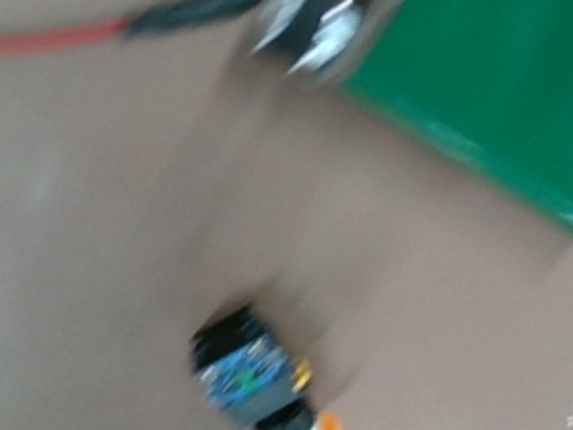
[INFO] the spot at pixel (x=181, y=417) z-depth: 0.35 m.
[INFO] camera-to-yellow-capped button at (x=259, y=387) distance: 0.31 m.
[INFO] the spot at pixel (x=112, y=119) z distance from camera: 0.28 m.
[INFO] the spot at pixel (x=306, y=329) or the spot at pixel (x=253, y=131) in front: The spot at pixel (x=253, y=131).
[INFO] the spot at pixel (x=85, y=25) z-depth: 0.27 m.
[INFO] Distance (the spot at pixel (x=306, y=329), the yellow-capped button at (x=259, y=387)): 0.04 m.
